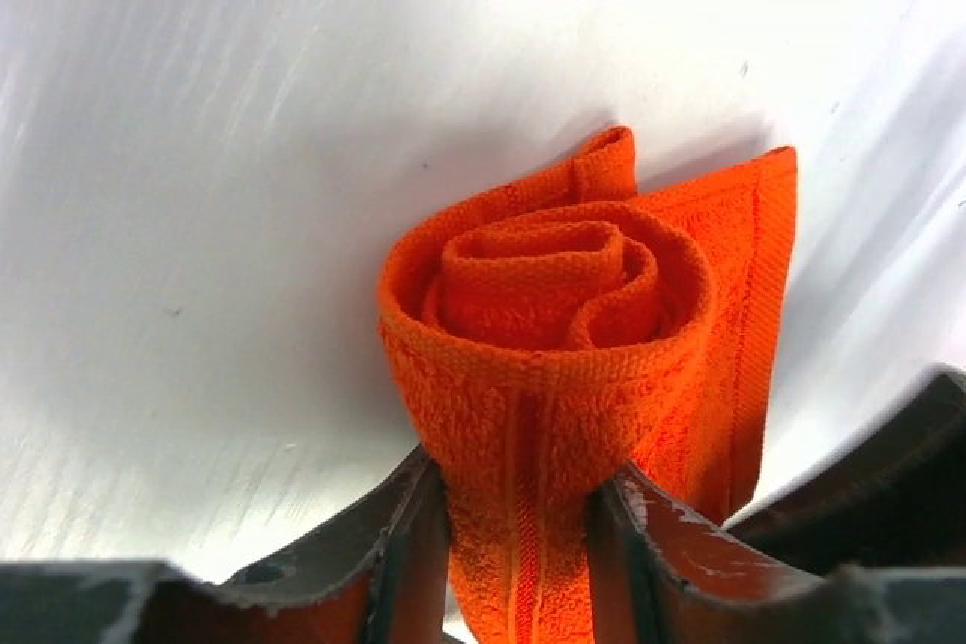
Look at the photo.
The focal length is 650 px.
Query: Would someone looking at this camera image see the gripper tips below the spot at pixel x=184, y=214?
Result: Yep.
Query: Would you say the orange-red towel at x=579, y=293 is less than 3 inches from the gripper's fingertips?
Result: Yep.
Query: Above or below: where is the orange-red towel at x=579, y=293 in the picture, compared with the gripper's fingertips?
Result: Above.
